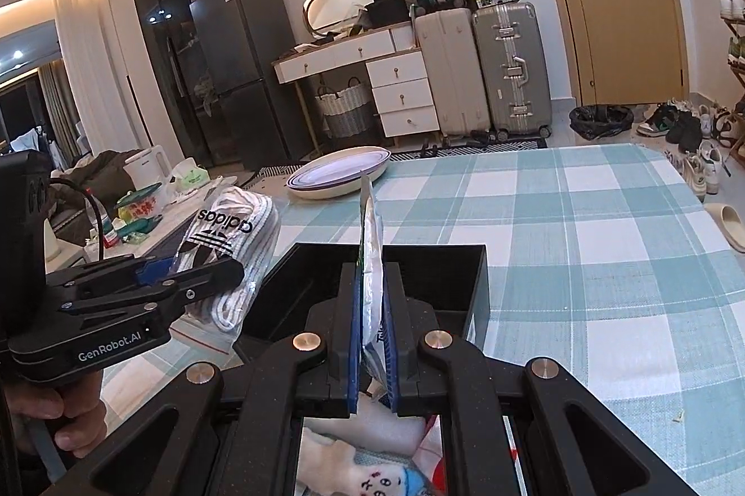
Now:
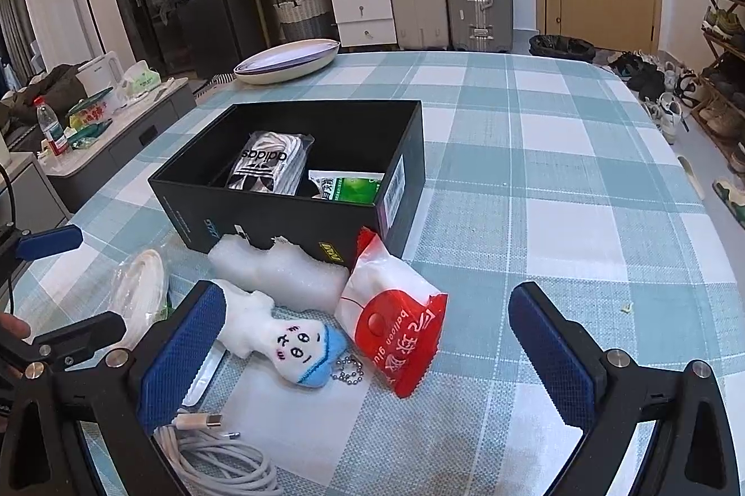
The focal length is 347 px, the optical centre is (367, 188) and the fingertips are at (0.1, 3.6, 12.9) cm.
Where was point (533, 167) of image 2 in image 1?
[591, 283]
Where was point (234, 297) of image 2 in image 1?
[316, 447]
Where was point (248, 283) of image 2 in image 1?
[328, 430]
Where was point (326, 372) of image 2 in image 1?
out of view
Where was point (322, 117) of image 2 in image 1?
[390, 262]
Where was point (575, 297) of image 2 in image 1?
[632, 416]
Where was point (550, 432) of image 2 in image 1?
out of view
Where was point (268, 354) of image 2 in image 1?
out of view
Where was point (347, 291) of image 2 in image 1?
[426, 443]
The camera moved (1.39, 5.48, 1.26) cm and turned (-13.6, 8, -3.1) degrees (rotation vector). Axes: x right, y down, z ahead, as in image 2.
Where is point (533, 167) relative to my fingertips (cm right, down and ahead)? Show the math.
Match in image 1: (591, 283)
Lens distortion: too large to triangulate
Depth ~ 31.4 cm
Right of the camera ~ 16.4 cm
Down from the camera ~ -2.1 cm
Offset = (right, down, depth) - fingertips = (16.4, -2.1, 31.4) - (0.1, 3.6, 12.9) = (16.3, -5.7, 18.5) cm
Is that point where the fingertips would close? no
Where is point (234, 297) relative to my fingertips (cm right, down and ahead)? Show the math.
Match in image 1: (316, 447)
Lens distortion: too large to triangulate
Depth ~ 19.5 cm
Right of the camera ~ -8.2 cm
Down from the camera ~ 6.7 cm
Offset = (right, down, depth) - fingertips = (-8.2, 6.7, 19.5) - (0.1, 3.6, 12.9) = (-8.3, 3.1, 6.6) cm
Is that point where the fingertips would close? no
